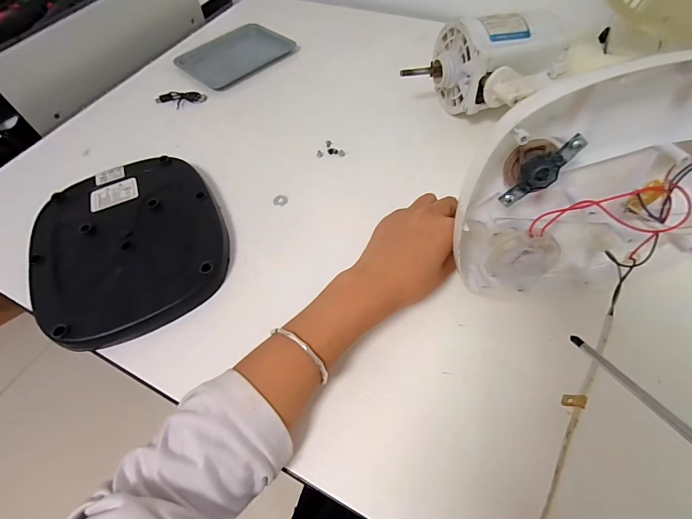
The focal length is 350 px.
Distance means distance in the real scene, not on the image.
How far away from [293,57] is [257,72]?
2.59 inches

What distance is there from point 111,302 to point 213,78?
0.385 metres

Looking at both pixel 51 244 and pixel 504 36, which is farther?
pixel 504 36

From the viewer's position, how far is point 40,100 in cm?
51.1

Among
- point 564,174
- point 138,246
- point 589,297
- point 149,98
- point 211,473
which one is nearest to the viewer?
point 211,473

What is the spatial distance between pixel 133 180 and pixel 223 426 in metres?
0.317

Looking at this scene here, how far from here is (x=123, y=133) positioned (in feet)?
1.573

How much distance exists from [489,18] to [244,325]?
1.421 feet

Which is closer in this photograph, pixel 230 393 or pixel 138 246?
pixel 230 393

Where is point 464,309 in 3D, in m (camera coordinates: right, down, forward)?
(0.107, 0.045, 0.316)

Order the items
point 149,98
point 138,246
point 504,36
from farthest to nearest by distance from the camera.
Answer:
point 149,98 > point 504,36 > point 138,246

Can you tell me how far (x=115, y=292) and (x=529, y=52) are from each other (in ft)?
1.635

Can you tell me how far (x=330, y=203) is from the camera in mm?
404

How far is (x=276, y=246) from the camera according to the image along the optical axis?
1.223ft

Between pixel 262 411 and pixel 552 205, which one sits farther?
pixel 552 205

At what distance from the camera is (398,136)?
17.82 inches

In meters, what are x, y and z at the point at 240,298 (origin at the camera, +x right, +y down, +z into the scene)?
(-0.101, 0.038, 0.337)

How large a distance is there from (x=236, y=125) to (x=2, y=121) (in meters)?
0.348

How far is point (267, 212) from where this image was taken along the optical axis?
0.393 metres

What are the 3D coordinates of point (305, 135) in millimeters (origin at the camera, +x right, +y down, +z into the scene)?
(-53, -162, 457)

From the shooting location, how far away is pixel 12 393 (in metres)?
1.059

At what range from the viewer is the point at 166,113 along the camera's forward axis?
1.630 ft

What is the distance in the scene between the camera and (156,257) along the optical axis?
1.131 ft
